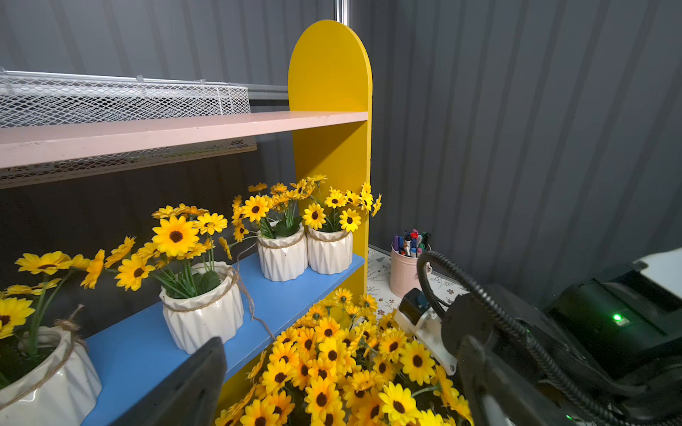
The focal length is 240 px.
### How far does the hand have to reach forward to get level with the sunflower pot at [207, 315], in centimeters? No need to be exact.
15 centimeters.

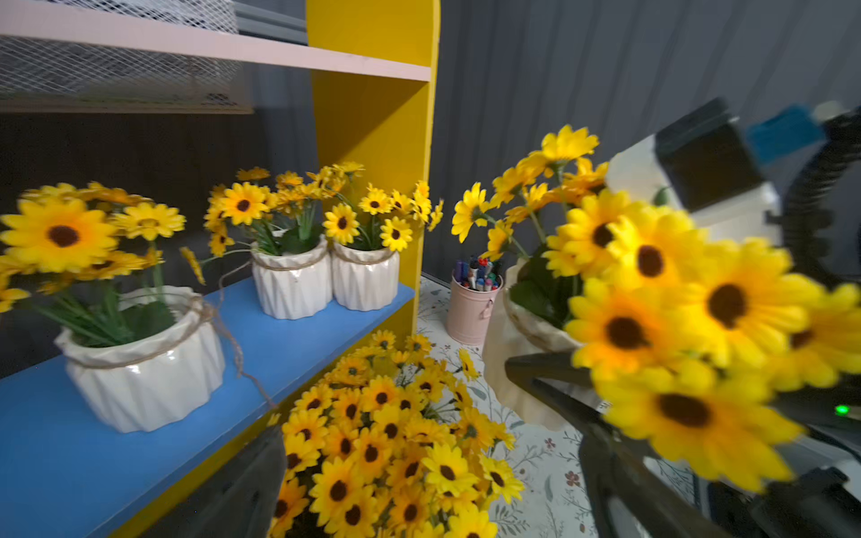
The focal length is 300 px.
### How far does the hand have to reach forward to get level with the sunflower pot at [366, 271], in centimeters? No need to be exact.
27 centimeters.

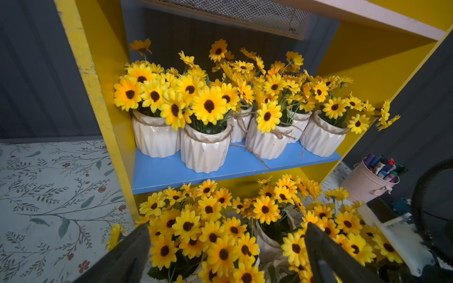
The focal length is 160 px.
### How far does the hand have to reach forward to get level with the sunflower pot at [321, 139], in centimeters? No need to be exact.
27 centimeters.

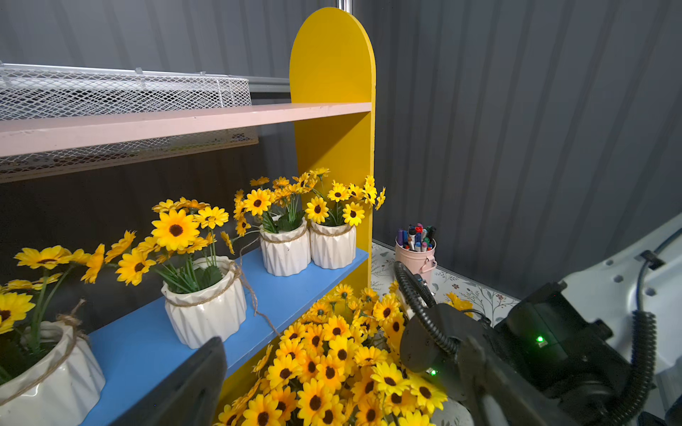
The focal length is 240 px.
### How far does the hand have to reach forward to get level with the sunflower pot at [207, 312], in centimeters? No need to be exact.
15 centimeters.

